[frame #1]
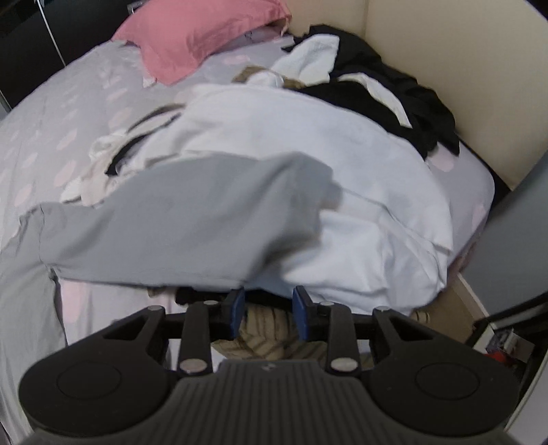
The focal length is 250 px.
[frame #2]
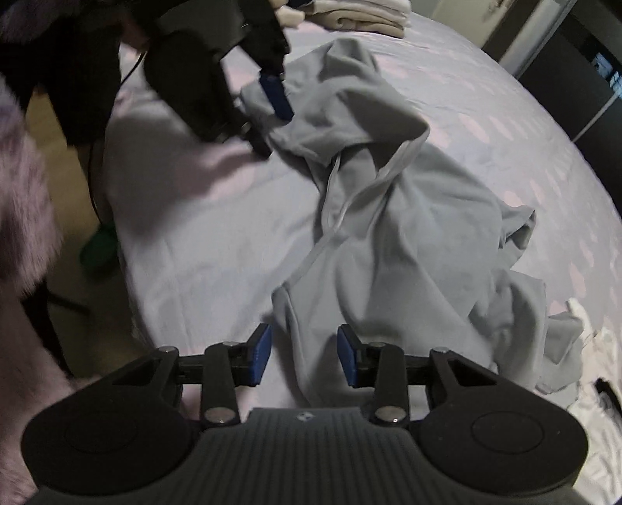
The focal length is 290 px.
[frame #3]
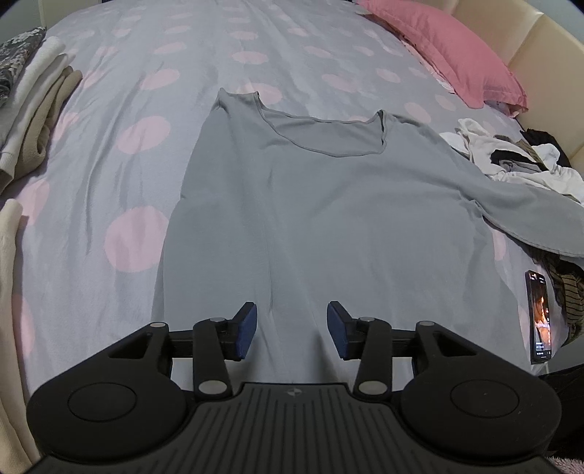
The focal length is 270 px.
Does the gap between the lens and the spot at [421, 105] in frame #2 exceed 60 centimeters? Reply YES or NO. NO
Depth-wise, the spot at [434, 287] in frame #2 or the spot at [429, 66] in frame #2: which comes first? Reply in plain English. It looks like the spot at [434, 287] in frame #2 is nearer.
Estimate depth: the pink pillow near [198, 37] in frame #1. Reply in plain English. The pink pillow near [198, 37] in frame #1 sits about 53.7 centimeters away.
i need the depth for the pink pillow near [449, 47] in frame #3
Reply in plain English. The camera is 64.0 centimeters from the pink pillow near [449, 47] in frame #3.
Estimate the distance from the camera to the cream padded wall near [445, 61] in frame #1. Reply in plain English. I'd say 32.5 centimeters.
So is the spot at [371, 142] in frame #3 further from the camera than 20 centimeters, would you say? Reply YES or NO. YES
